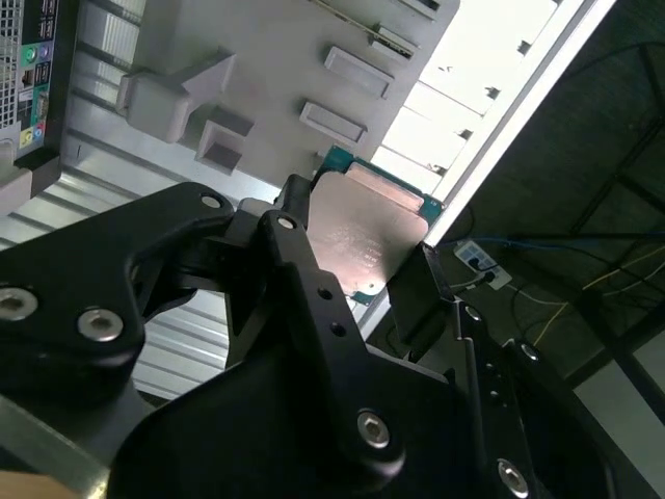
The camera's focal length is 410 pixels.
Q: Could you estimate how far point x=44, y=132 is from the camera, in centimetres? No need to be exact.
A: The z-distance from the camera to point x=44, y=132 is 36 centimetres.
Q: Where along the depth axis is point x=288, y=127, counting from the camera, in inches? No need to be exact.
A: Along the camera's viewing axis, point x=288, y=127 is 14 inches out.
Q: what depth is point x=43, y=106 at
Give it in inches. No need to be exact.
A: Point x=43, y=106 lies at roughly 13 inches from the camera.
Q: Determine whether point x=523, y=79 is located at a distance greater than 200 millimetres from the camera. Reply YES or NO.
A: YES
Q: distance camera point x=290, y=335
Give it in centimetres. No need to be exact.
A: The camera is separated from point x=290, y=335 by 8 centimetres.
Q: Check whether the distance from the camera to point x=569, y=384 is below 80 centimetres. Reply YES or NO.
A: NO
